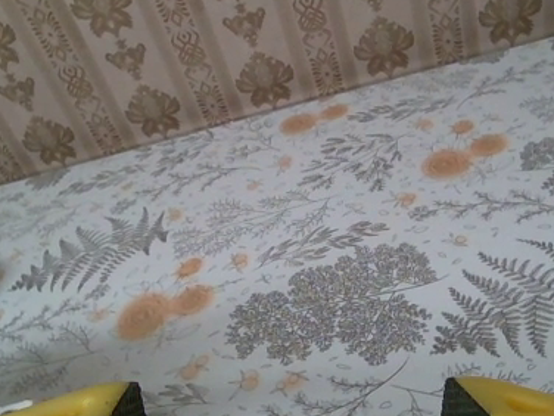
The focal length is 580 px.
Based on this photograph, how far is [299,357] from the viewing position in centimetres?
38.7

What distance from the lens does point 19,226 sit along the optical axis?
0.624 meters

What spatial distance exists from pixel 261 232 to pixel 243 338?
0.363ft

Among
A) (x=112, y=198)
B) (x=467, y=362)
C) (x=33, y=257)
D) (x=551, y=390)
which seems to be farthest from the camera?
(x=112, y=198)

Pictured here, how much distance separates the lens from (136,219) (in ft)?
1.870

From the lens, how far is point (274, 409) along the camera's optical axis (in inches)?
14.31

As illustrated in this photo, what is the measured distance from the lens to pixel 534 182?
0.445 meters

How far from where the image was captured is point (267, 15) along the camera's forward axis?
622 millimetres

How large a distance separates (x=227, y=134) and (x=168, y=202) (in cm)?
11.7

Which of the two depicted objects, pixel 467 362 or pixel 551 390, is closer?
pixel 551 390

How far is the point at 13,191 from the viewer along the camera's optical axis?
692mm

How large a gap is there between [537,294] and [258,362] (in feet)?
0.618

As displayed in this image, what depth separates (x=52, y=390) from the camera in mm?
431

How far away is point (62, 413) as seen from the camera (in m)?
0.080

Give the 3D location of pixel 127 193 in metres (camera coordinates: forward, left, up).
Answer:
(0.609, 0.157, 0.015)

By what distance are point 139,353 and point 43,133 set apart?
0.390 meters

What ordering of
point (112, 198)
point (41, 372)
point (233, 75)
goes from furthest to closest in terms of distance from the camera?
1. point (233, 75)
2. point (112, 198)
3. point (41, 372)

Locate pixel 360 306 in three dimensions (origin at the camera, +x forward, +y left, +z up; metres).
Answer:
(0.405, -0.058, -0.068)

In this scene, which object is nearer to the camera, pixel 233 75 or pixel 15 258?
pixel 15 258

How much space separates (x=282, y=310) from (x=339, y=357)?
2.49 inches

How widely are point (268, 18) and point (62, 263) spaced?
0.333m

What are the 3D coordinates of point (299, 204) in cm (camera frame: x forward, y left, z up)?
(51.1, -2.0, 0.4)
